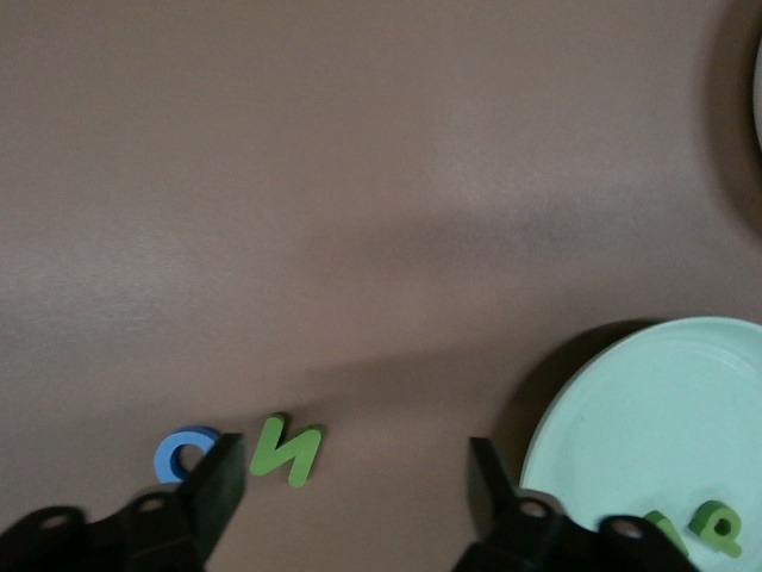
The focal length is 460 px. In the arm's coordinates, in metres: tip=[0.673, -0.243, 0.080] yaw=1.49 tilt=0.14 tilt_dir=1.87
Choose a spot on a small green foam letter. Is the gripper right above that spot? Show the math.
Small green foam letter: at (270, 453)
Where the gripper would land: (346, 402)
Gap right in the image ≈ -0.039 m
Gap up in the image ≈ -0.022 m
Image right, in the arm's axes = (cos(yaw), sin(yaw)) = (cos(1.49), sin(1.49)) = (0.081, 0.997)
Image up, in the arm's axes = (-sin(yaw), cos(yaw)) = (-0.997, 0.081)
Move = gap right × image right + gap up × image up = -0.039 × (0.081, 0.997) + (-0.022) × (-0.997, 0.081) = (0.019, -0.041) m
Target = tip + move = (0.673, -0.243) + (0.019, -0.041) = (0.692, -0.284) m
Distance to move = √(0.019² + (-0.041)²) = 0.045 m
Lined up (within 0.02 m)? 0.045 ≥ 0.02, so no
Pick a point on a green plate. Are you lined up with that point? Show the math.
Green plate: at (655, 428)
Where the gripper would land: (346, 402)
Gap right in the image ≈ 0.181 m
Gap up in the image ≈ -0.025 m
Image right, in the arm's axes = (cos(yaw), sin(yaw)) = (cos(1.49), sin(1.49)) = (0.081, 0.997)
Image up, in the arm's axes = (-sin(yaw), cos(yaw)) = (-0.997, 0.081)
Move = gap right × image right + gap up × image up = 0.181 × (0.081, 0.997) + (-0.025) × (-0.997, 0.081) = (0.040, 0.178) m
Target = tip + move = (0.673, -0.243) + (0.040, 0.178) = (0.713, -0.065) m
Distance to move = √(0.040² + 0.178²) = 0.182 m
Lined up (within 0.02 m)? 0.182 ≥ 0.02, so no
